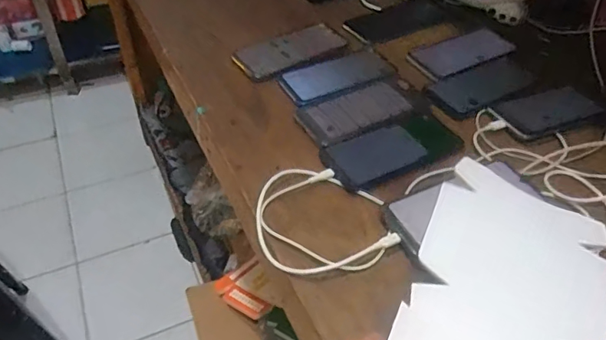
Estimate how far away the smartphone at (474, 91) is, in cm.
67.2
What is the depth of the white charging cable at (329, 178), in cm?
51.1
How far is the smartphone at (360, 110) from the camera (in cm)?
63.1
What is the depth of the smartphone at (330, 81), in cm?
68.9
